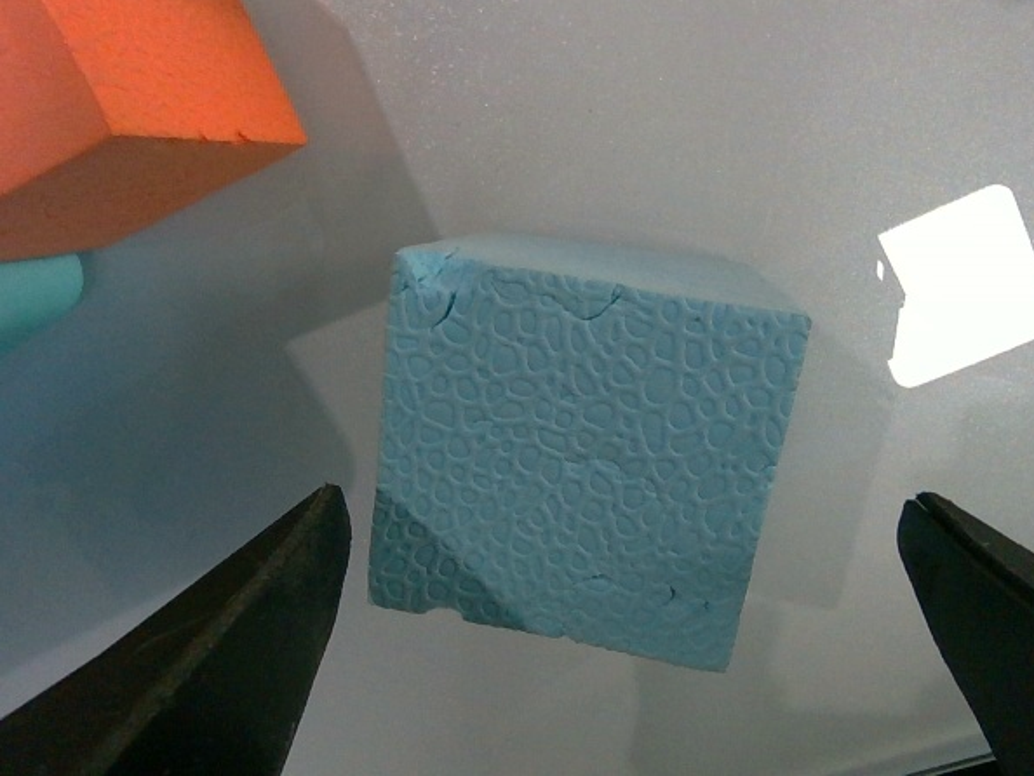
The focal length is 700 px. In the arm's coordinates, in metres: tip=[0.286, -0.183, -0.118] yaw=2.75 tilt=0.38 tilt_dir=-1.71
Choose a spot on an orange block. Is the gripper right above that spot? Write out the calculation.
Orange block: pixel (122, 80)
Going straight down, the gripper lands at: (617, 509)
Error right in the image ≈ -0.079 m
Error up in the image ≈ 0.063 m
Image right, in the arm's axes = (cos(yaw), sin(yaw)) = (cos(2.75), sin(2.75)) = (-0.924, 0.382)
Image up, in the arm's axes = (-sin(yaw), cos(yaw)) = (-0.382, -0.924)
Move = error right × image right + error up × image up = -0.079 × (-0.924, 0.382) + 0.063 × (-0.382, -0.924) = (0.049, -0.088) m
Goal = tip + move = (0.286, -0.183) + (0.049, -0.088) = (0.335, -0.271) m
Length of the move = √(0.049² + (-0.088)²) = 0.101 m
Lined up (within 0.02 m)? 0.101 ≥ 0.02, so no
